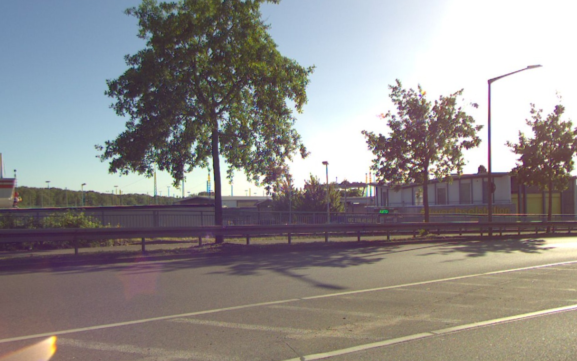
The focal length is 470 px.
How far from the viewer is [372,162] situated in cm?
2451

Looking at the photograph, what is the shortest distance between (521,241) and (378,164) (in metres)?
7.51

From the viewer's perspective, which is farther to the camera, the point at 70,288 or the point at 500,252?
the point at 500,252

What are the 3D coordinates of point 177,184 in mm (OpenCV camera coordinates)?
(-4410, 157, 18231)

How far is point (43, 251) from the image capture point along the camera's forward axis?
6.52 meters

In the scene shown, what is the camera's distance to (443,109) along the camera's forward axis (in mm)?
23540

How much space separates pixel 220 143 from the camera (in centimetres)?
1827

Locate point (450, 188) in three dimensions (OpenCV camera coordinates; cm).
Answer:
(1674, 91, 5078)

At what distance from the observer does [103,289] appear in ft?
25.3

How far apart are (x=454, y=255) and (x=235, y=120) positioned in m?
8.69

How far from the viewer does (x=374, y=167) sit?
24.3m

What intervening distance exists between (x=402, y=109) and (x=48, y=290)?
20.4 meters

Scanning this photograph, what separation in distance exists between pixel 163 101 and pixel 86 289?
25.0ft

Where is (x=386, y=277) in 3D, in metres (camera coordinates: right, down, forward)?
(2.15, 2.06, 10.46)

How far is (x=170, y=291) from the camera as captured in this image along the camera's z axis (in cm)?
774

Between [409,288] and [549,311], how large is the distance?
2366mm

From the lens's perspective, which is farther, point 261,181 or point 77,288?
point 261,181

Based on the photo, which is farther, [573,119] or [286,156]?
[573,119]

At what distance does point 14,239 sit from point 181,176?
11469mm

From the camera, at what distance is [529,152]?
3152cm

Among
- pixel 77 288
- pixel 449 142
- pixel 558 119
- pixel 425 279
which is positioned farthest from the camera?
pixel 558 119

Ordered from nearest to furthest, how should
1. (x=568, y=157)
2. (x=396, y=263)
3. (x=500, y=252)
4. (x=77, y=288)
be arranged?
(x=77, y=288) < (x=396, y=263) < (x=500, y=252) < (x=568, y=157)

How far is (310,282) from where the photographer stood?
30.3 feet
